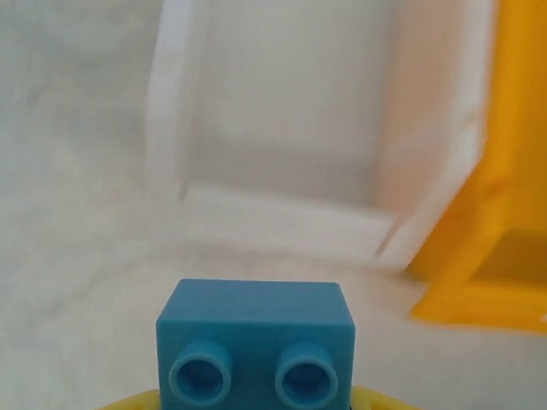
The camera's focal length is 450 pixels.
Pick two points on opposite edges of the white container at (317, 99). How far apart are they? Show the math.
Actual size ≈ 12.2 cm
Edge pixels: (149, 92), (483, 123)
Size in pixels = √((483 − 149)² + (123 − 92)²) = 335 px
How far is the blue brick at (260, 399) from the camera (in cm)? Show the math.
Actual size ≈ 3.1 cm
Edge pixels: (161, 399), (349, 399)
Size in pixels = 349 − 161 = 188 px
Distance from the camera = focal length × actual size ÷ size in pixels = 450 × 3.1 ÷ 188 = 7.4 cm
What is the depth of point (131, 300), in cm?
22.5
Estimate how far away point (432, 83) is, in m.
0.187
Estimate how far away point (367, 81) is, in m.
0.239
